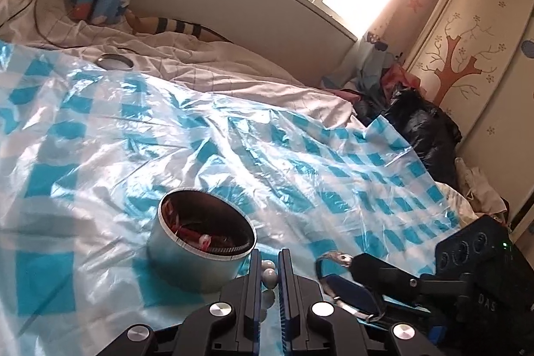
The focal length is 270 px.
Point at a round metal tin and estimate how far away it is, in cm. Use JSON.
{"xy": [198, 254], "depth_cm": 20.5}
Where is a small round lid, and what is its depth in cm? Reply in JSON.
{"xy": [114, 61], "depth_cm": 52.8}
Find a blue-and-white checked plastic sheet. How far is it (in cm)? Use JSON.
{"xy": [52, 168], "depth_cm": 21.2}
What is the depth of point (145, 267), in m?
0.213
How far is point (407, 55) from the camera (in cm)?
125.6
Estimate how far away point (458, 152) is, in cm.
129.1
